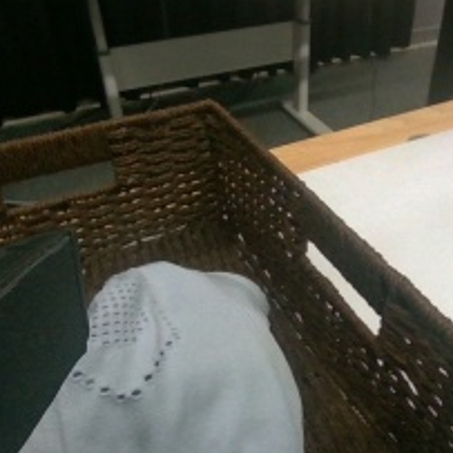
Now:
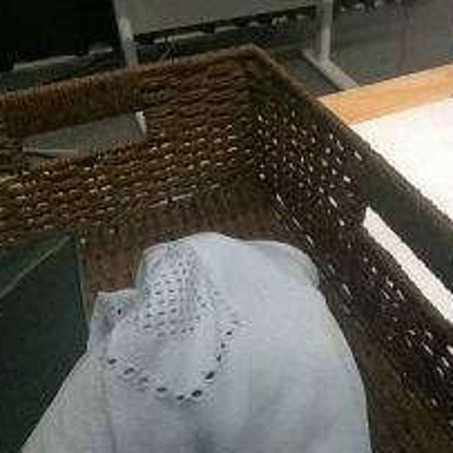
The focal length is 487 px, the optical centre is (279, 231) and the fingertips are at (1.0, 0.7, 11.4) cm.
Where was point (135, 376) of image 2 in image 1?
[82, 378]
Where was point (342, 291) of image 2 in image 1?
[295, 319]
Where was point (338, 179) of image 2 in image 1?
[283, 215]
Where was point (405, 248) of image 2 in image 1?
[337, 273]
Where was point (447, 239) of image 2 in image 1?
[365, 261]
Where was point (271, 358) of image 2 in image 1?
[206, 365]
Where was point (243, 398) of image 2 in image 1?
[179, 398]
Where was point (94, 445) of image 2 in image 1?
[46, 440]
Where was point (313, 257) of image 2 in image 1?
[268, 289]
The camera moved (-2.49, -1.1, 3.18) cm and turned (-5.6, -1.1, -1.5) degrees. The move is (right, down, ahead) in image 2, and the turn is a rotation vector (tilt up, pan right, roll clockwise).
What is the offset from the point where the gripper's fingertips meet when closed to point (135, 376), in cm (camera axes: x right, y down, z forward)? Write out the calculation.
Match in image 1: (82, 378)
Lens distortion: small
With the camera's turn undone = (82, 378) rotated by (5.6, 1.1, 1.5) degrees = (94, 322)
Disparity in y = 322 - 376 = -54 px
Pixels from centre = 322 - 231 = 91 px
Depth = (focal length · move down - pixels from centre · move ahead) / disparity = (487 · (-1.1) - 91 · 3.18) / (-54) = (-535.7 - 289.38) / (-54) = -825.08 / (-54) = 15.3 cm
Right of the camera = (x - centre x) · depth / focal length = (135 - 279) · 15.3 / 487 = -4.5 cm
Down from the camera = (y - centre y) · depth / focal length = (376 - 231) · 15.3 / 487 = 4.6 cm
From the fingertips = (right, down, depth) - fingertips = (-4.5, 4.6, 15.3) - (1.0, 0.7, 11.4) = (-5.5, 3.9, 3.9) cm
If I closed now, would that point be between the fingertips? no
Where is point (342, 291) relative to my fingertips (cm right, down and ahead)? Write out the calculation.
Match in image 1: (295, 319)
Lens distortion: small
With the camera's turn undone = (295, 319) rotated by (5.6, 1.1, 1.5) degrees = (302, 271)
Disparity in x = 302 - 342 = -40 px
Pixels from centre = 302 - 279 = 23 px
Depth = (focal length · move right - pixels from centre · move ahead) / disparity = (487 · (-2.49) - 23 · 3.18) / (-40) = (-1212.63 - 73.14) / (-40) = -1285.77 / (-40) = 32.1 cm
Right of the camera = (x - centre x) · depth / focal length = (342 - 279) · 32.1 / 487 = 4.2 cm
Down from the camera = (y - centre y) · depth / focal length = (291 - 231) · 32.1 / 487 = 4.0 cm
From the fingertips = (right, down, depth) - fingertips = (4.2, 4.0, 32.1) - (1.0, 0.7, 11.4) = (3.2, 3.3, 20.7) cm
If I closed now, would that point be between the fingertips? no
